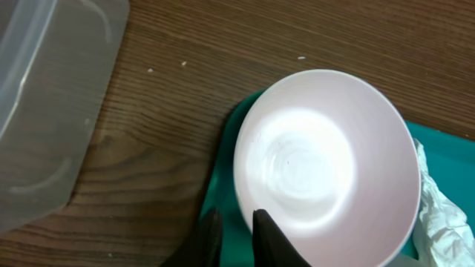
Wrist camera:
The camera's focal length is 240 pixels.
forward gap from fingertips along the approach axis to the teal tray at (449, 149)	11cm
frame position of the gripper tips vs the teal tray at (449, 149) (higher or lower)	Lower
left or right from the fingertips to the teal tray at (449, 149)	Right
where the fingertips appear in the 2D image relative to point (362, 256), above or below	Above
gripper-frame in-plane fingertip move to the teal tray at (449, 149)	18cm right; 3cm down
